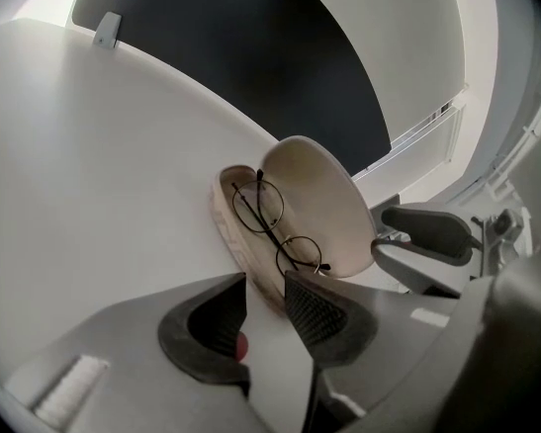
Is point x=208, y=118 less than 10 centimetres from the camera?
no
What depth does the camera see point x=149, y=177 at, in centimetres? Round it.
Close to 9 centimetres.
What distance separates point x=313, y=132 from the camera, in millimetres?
Around 299 millimetres.
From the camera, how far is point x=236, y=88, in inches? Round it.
Somewhere near 8 inches.
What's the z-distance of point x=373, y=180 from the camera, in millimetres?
861 millimetres, roughly.
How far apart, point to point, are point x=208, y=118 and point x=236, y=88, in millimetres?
Around 84 millimetres.
